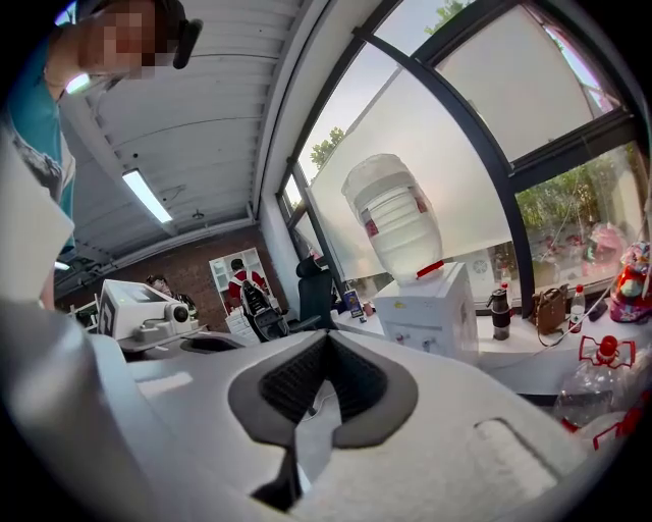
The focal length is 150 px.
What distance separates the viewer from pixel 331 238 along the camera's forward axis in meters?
1.83

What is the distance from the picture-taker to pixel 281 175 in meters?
2.26

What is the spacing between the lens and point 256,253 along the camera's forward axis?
3.09 meters

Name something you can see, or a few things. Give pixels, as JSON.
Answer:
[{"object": "clear container", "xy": [587, 396]}]

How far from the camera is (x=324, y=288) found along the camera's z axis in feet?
4.31

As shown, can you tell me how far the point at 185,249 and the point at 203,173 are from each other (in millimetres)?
1755

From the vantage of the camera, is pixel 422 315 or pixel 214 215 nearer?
pixel 422 315

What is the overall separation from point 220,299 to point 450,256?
3.55 metres

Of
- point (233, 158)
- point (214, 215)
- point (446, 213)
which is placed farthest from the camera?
point (214, 215)

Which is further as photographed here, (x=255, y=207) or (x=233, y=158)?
(x=255, y=207)

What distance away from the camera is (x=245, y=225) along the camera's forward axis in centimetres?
313.7

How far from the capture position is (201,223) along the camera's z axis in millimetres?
2687

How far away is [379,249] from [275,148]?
190.5cm

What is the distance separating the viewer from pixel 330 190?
1.55 m

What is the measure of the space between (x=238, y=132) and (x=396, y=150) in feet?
5.79

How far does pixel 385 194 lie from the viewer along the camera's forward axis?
0.46 m

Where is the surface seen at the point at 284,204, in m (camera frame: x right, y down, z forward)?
(-0.751, -0.928, 2.638)

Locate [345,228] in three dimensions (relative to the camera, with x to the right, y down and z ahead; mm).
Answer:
(198, -280, 1561)
